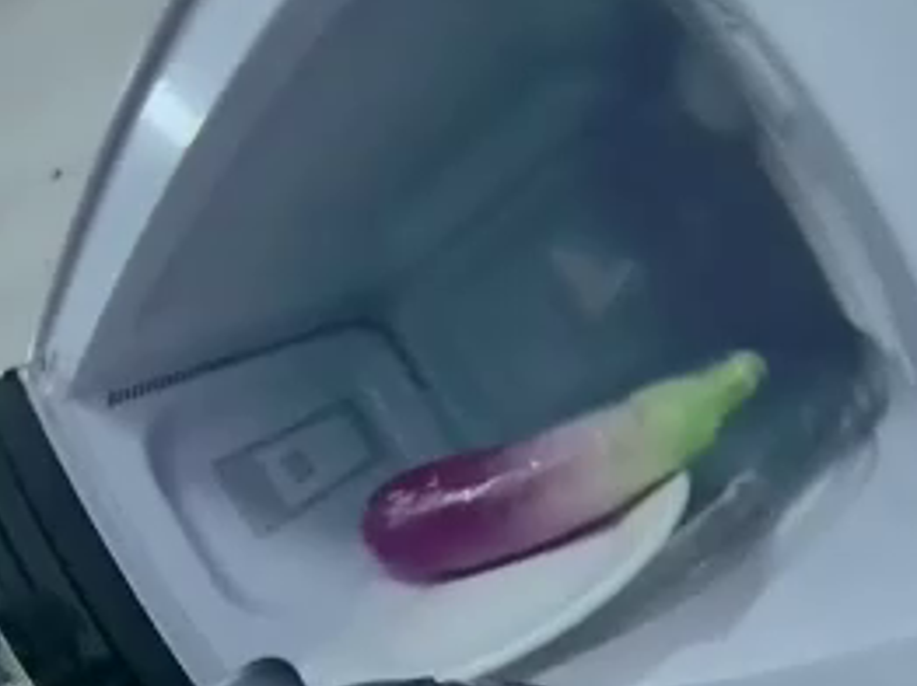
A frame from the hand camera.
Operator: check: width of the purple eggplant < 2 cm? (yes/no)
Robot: No.
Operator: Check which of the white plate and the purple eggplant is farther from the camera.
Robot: purple eggplant
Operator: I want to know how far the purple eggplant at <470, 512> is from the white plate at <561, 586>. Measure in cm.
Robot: 4.2
